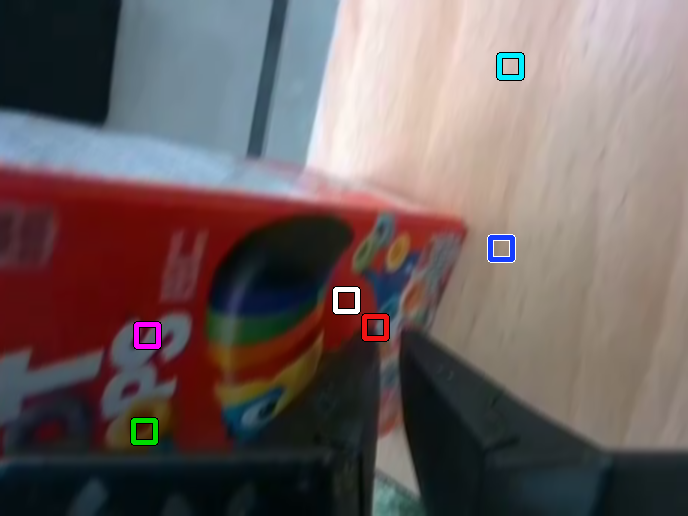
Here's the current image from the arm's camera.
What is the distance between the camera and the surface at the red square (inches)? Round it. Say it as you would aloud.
Four inches.
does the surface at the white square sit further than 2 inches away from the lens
Yes.
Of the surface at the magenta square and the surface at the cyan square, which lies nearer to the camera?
The surface at the magenta square.
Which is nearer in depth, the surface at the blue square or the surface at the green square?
The surface at the green square.
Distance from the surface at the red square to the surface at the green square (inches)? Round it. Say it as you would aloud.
Two inches.
